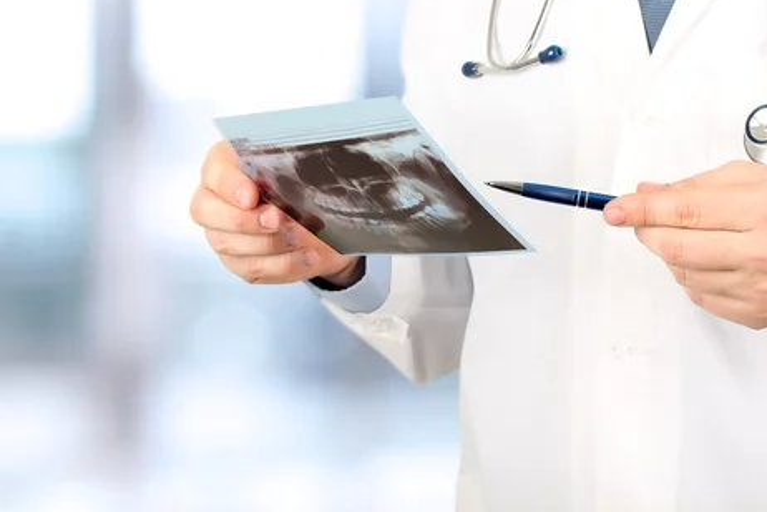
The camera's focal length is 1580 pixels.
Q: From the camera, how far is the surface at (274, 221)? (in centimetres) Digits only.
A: 112.6
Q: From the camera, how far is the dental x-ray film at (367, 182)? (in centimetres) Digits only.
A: 104.3
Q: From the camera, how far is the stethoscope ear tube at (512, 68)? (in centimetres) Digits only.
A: 124.2
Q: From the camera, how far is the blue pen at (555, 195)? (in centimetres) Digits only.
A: 98.7
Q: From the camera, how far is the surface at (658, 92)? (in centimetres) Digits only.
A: 114.3
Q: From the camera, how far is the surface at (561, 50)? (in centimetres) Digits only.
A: 121.4
